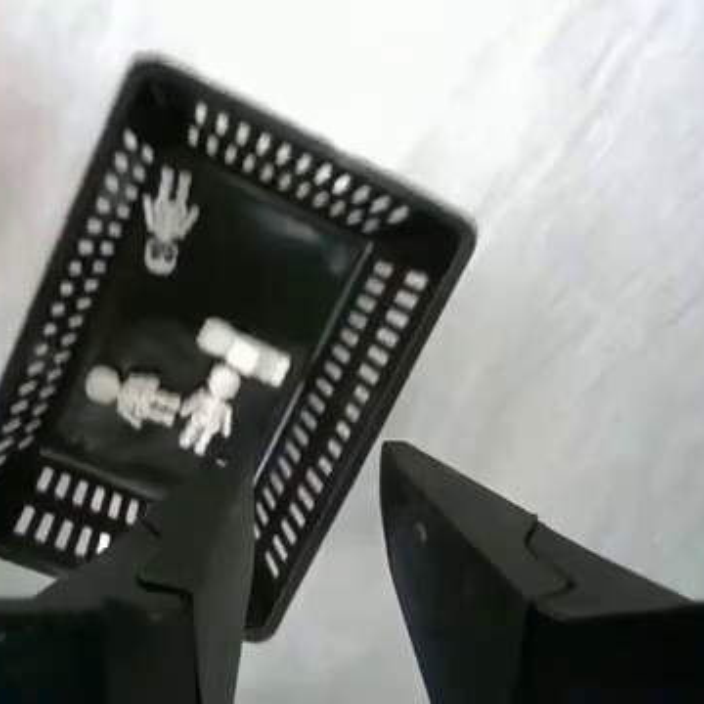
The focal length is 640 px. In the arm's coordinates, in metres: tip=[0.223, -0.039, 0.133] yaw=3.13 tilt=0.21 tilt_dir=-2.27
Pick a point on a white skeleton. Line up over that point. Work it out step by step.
White skeleton: at (206, 409)
Going straight down, the gripper lands at: (245, 347)
Error right in the picture ≈ -0.015 m
Error up in the picture ≈ -0.024 m
Picture right, in the arm's axes = (cos(yaw), sin(yaw)) = (cos(3.13), sin(3.13)) = (-1.000, 0.012)
Picture up, in the arm's axes = (-sin(yaw), cos(yaw)) = (-0.012, -1.000)
Move = error right · picture right + error up · picture up = -0.015 · (-1.000, 0.012) + (-0.024) · (-0.012, -1.000) = (0.015, 0.024) m
Target = tip + move = (0.223, -0.039) + (0.015, 0.024) = (0.238, -0.015) m
Distance to move = √(0.015² + 0.024²) = 0.028 m
Lined up before the move (within 0.02 m)? 0.028 ≥ 0.02, so no
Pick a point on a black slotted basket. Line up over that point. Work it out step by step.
Black slotted basket: at (323, 255)
Going straight down, the gripper lands at: (245, 347)
Error right in the picture ≈ 0.030 m
Error up in the picture ≈ 0.032 m
Picture right, in the arm's axes = (cos(yaw), sin(yaw)) = (cos(3.13), sin(3.13)) = (-1.000, 0.012)
Picture up, in the arm's axes = (-sin(yaw), cos(yaw)) = (-0.012, -1.000)
Move = error right · picture right + error up · picture up = 0.030 · (-1.000, 0.012) + 0.032 · (-0.012, -1.000) = (-0.030, -0.032) m
Target = tip + move = (0.223, -0.039) + (-0.030, -0.032) = (0.193, -0.071) m
Distance to move = √((-0.030)² + (-0.032)²) = 0.044 m
Lined up before the move (within 0.02 m)? 0.044 ≥ 0.02, so no
